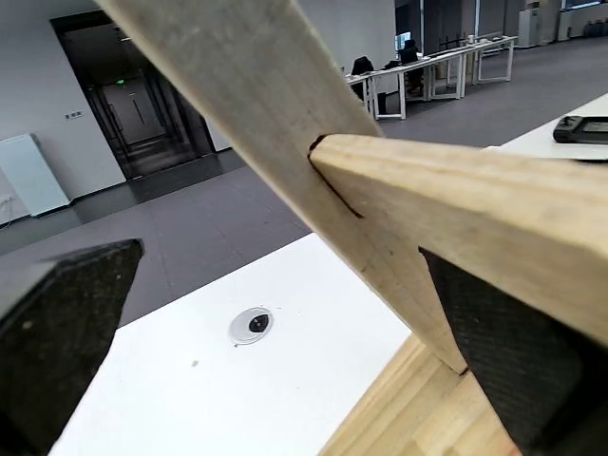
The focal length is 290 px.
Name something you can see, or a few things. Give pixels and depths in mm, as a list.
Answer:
- crossbar (475, 218): 44 mm

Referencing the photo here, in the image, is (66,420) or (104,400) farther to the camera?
(104,400)

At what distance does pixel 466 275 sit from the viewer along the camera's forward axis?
0.209ft

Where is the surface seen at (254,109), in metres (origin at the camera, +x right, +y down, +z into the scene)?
(-0.012, -0.034, 0.077)

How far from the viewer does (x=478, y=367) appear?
0.228 ft

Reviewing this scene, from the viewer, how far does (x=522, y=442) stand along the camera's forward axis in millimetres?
58

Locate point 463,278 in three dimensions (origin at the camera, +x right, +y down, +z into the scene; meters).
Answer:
(0.037, 0.009, 0.065)

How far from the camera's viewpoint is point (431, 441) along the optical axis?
4.98 inches

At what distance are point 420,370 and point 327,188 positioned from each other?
121 millimetres

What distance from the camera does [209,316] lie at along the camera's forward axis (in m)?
0.353

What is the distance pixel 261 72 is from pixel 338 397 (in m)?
0.243

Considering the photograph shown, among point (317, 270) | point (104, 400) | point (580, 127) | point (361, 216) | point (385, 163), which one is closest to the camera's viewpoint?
point (385, 163)

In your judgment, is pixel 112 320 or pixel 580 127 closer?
pixel 112 320

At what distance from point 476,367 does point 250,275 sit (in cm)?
35.5

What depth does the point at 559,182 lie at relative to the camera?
0.039m

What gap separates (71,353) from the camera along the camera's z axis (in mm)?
63

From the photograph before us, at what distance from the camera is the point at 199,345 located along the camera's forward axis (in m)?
0.319
